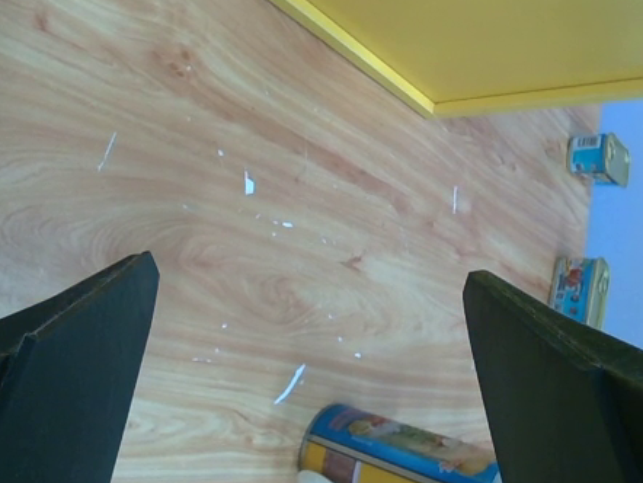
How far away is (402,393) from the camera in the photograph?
1.587ft

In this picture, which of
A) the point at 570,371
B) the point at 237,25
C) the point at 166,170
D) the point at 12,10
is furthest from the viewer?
the point at 237,25

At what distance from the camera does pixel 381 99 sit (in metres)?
0.443

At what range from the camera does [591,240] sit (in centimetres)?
84.0

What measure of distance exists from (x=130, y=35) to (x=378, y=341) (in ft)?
0.955

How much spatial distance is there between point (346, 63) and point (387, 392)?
0.856 ft

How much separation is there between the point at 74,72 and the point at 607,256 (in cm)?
81.1

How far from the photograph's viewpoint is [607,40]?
0.335 meters

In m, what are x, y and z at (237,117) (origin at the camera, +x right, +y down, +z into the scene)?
(-0.051, -0.075, 0.339)

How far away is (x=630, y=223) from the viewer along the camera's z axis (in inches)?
33.27

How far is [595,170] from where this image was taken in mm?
732

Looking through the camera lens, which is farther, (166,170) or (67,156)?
(166,170)

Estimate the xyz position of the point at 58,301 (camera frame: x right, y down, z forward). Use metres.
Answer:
(-0.051, 0.012, 0.109)

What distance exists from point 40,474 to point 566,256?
2.520ft

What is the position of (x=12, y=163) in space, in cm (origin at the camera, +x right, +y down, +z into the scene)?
(-13.7, -3.5, 24.6)

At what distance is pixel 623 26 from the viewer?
31.8 cm

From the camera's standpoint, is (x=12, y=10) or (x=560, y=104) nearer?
(x=12, y=10)

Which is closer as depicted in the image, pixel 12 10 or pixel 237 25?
pixel 12 10

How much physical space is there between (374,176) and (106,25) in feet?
0.757

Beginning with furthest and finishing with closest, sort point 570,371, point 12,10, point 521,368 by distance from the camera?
point 12,10 > point 521,368 > point 570,371

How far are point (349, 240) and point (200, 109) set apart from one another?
0.515 feet

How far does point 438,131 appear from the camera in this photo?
20.06 inches

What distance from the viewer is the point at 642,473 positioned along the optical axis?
7.2 cm
